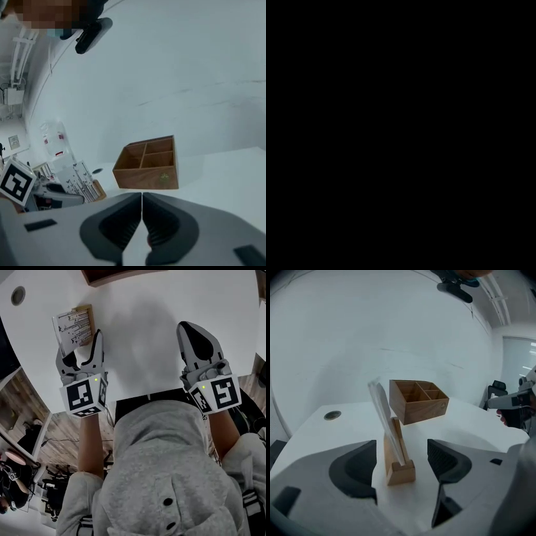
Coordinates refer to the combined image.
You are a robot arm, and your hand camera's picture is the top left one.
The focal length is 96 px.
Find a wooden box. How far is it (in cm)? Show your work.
Pixel: (147, 163)
Endpoints: (113, 167), (176, 162)
Size in the image = √((176 − 113)² + (167 − 162)²) = 63 px
Actual size ≈ 19.3 cm
Distance from the camera = focal length × actual size / size in the image = 96 × 19.3 / 63 = 29.4 cm
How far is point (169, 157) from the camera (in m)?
0.28
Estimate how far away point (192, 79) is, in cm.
42.5
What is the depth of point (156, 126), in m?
0.58
